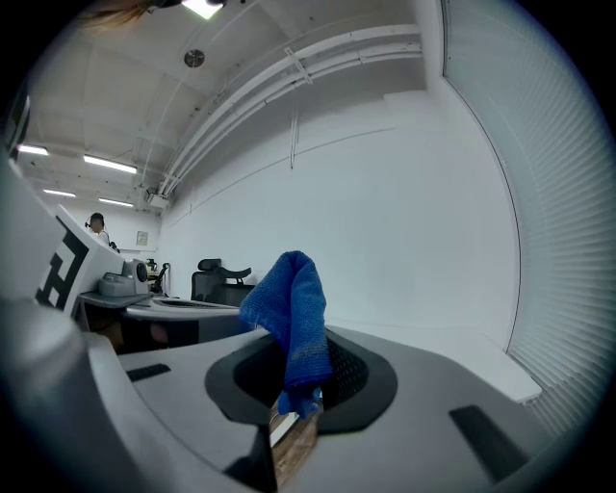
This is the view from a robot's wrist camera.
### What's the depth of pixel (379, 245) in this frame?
about 854 mm

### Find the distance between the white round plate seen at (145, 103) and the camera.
I can't answer that: there isn't a white round plate in the photo.

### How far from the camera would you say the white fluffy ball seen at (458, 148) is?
I don't see a white fluffy ball.

